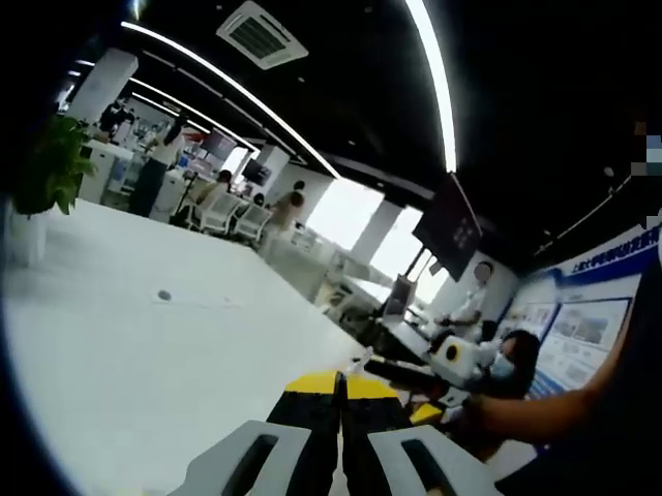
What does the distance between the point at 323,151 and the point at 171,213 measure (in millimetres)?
3565

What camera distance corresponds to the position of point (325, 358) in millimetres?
641

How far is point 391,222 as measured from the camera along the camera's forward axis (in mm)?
4849

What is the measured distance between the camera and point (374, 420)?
0.06 m

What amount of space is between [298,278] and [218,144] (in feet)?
8.99

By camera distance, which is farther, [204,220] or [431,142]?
[431,142]

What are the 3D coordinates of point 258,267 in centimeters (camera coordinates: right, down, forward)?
(-42.7, -1.0, 106.0)

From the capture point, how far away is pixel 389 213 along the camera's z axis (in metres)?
4.90

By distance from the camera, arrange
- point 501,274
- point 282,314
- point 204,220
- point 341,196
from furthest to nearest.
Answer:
point 341,196 → point 501,274 → point 204,220 → point 282,314

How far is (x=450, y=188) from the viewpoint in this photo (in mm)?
827

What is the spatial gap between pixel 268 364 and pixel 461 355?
1.371ft

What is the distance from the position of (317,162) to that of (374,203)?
201.5cm

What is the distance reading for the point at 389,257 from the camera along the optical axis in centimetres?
475.0

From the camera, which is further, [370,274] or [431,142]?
[370,274]

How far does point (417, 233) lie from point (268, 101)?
4.16 meters

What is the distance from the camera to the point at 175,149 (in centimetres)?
164.4

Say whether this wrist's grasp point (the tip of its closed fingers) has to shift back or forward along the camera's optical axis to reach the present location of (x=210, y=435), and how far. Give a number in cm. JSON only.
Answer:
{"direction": "forward", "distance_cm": 8.8}

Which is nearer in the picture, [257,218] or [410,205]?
[257,218]

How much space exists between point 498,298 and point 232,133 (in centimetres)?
816.6

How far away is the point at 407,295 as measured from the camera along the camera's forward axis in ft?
3.72

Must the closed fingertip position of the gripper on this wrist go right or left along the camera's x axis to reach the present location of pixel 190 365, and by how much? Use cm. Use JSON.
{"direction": "left", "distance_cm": 28.4}

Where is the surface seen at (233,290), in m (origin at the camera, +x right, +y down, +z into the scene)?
(-0.375, 0.075, 0.689)

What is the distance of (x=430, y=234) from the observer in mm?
882

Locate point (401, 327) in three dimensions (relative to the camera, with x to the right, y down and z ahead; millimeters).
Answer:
(315, 306, 1102)

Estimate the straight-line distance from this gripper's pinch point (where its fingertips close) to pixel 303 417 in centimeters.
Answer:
6.0

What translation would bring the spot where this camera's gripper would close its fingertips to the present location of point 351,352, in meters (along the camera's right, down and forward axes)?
(0.036, 0.260, 0.649)

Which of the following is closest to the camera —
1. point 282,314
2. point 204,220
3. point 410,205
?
point 282,314
